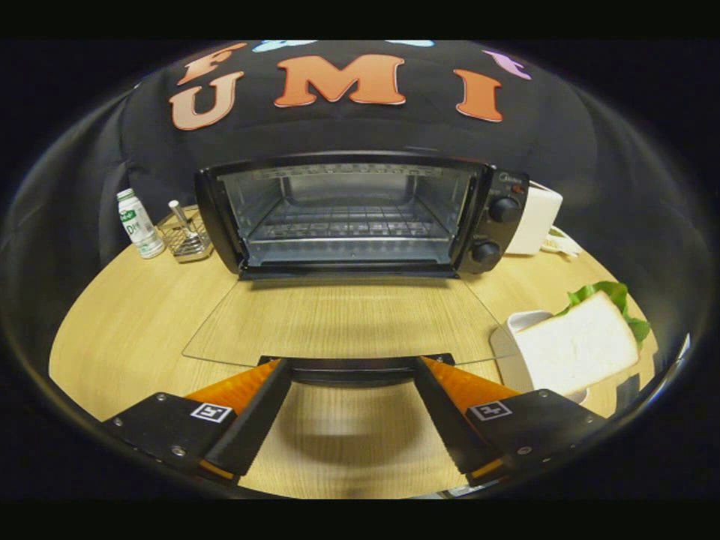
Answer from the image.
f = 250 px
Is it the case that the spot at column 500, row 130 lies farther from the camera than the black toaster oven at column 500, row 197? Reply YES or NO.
YES

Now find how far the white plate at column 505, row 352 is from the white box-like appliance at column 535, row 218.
25.8 centimetres

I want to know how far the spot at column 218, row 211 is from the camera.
23.6 centimetres

